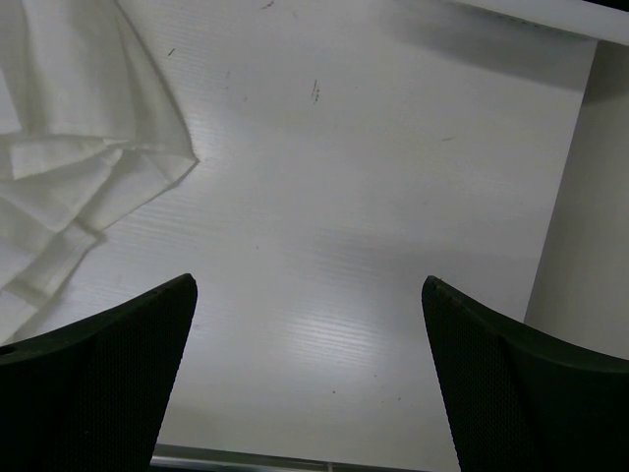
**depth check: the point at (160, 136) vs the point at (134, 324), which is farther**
The point at (160, 136).

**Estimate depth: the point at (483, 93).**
329 mm.

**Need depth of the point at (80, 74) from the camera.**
251 mm.

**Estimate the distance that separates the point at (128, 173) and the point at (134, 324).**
250 mm.

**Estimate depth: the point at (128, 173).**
313 mm.

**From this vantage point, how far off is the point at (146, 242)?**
324 mm.

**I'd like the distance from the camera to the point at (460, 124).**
331 mm.

